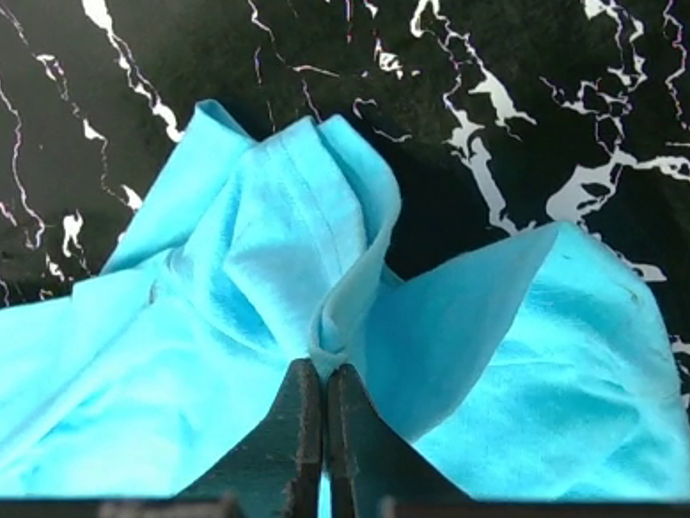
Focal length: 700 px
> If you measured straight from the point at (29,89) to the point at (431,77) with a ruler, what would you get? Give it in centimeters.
About 17.9 centimeters.
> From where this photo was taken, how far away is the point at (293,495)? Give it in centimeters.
About 7.7 centimeters.
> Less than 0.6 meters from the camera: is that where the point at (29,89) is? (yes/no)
Yes.
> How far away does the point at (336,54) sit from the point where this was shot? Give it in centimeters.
About 23.6 centimeters.
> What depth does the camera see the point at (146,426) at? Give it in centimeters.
About 30.6 centimeters.
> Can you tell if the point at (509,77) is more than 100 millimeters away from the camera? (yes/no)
Yes.
